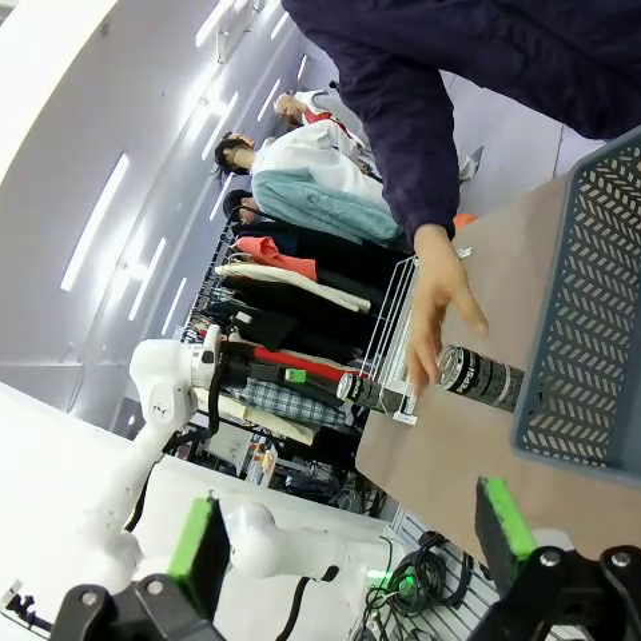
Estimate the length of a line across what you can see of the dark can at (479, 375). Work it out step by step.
Actual size ≈ 5.1 cm
Endpoints: (472, 398), (486, 357)
Apparent size = √((486 − 472)² + (398 − 357)²) = 43 px
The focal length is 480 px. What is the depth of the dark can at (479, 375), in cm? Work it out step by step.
Distance = focal length × actual size / apparent size = 480 × 5.1 / 43 = 56.9 cm
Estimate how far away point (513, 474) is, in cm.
57.9
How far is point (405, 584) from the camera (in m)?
0.915
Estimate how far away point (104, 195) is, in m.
3.158
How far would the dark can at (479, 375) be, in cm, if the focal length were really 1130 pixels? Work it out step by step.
Distance = focal length × actual size / apparent size = 1130 × 5.1 / 43 = 134.0 cm
